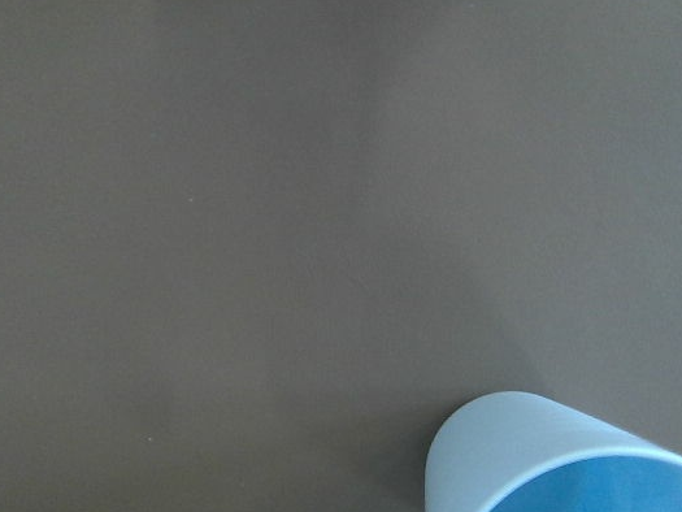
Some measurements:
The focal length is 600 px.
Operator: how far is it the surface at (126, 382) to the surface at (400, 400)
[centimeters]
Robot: approximately 9.3 centimeters
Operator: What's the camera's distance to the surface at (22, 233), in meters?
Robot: approximately 0.202 meters
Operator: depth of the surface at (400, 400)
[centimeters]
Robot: approximately 20.4 centimeters
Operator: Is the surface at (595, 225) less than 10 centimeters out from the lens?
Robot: no
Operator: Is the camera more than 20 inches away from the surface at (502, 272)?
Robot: no
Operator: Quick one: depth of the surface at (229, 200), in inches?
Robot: approximately 7.9 inches
